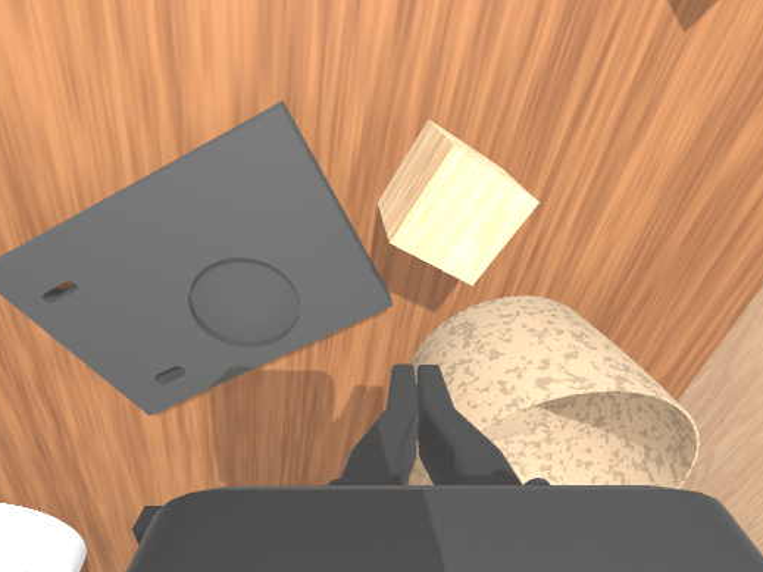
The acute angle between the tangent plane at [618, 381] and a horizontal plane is 89 deg.
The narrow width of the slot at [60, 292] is 4 mm.
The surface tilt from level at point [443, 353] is 83 deg.
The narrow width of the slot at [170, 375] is 6 mm.
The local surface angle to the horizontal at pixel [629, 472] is 85 deg.
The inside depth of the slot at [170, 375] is 7 mm.
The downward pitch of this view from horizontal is 58 deg.
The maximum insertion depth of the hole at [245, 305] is 4 mm.
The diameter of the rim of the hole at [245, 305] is 42 mm.
